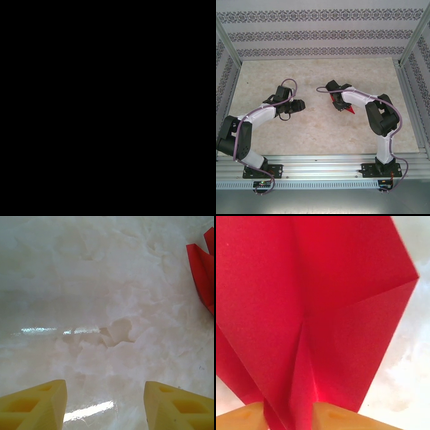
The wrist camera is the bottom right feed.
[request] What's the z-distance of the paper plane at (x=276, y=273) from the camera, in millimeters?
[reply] 83 mm.
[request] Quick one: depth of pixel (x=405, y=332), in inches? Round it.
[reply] 6 in.
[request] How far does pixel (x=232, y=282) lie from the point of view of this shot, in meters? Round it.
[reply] 0.07 m.
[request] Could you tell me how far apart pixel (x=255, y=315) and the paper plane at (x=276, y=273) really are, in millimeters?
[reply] 16 mm.
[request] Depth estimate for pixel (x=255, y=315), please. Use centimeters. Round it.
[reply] 8 cm.
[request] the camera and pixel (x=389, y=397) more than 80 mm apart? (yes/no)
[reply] Yes.
